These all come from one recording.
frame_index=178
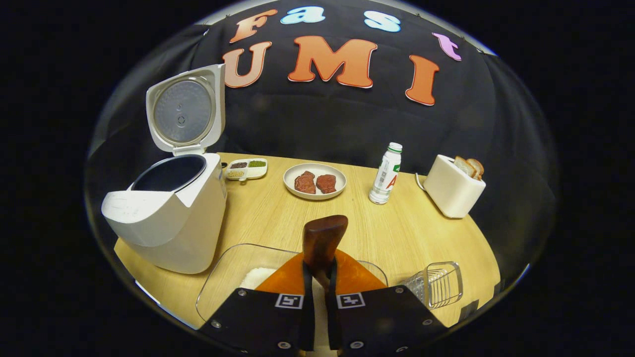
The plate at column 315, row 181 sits 53.5 centimeters from the camera.
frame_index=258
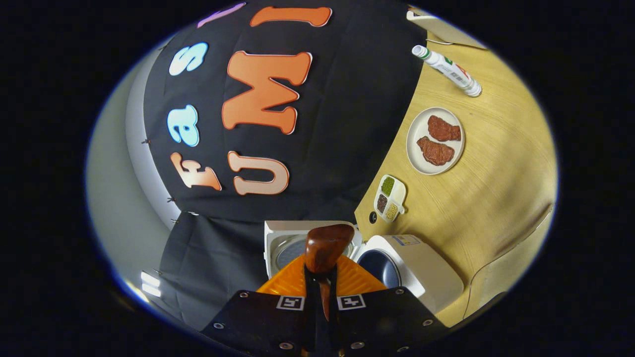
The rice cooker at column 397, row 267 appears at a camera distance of 23.1 centimeters.
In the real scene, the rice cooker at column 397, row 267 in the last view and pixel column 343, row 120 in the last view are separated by 56.7 centimeters, point to point.
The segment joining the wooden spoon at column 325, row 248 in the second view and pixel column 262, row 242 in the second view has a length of 108.9 centimeters.
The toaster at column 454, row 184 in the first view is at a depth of 35.5 centimeters.
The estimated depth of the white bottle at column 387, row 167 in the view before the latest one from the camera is 39.4 centimeters.
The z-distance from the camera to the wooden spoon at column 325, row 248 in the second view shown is 9.1 centimeters.
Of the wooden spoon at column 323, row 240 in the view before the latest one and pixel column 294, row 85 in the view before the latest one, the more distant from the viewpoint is pixel column 294, row 85 in the view before the latest one.
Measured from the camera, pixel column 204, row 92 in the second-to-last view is 22.4 centimeters away.
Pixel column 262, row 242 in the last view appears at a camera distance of 99.8 centimeters.
